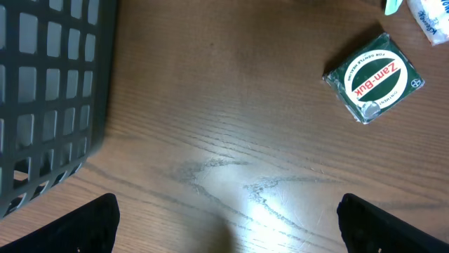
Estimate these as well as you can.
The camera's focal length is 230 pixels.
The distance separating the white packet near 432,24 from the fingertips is 0.246 m.
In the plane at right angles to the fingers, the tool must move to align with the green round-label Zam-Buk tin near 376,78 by 0.143 m to the right and 0.019 m up.
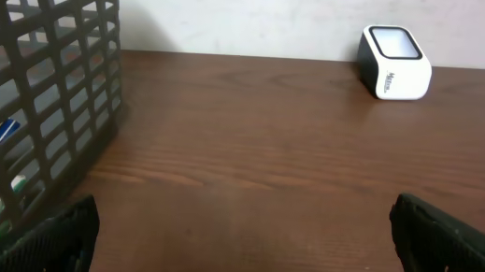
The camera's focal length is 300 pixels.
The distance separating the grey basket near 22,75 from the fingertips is 0.180 m.
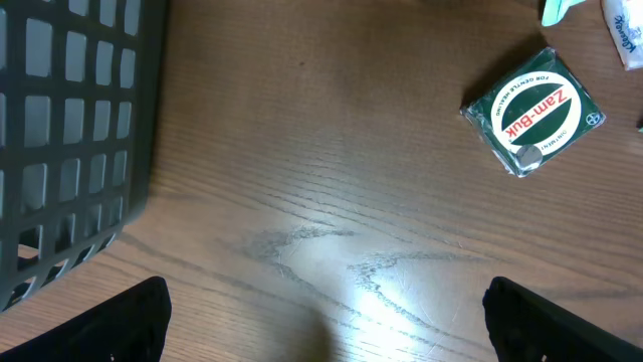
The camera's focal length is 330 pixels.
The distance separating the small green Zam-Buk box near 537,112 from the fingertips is 0.202 m.
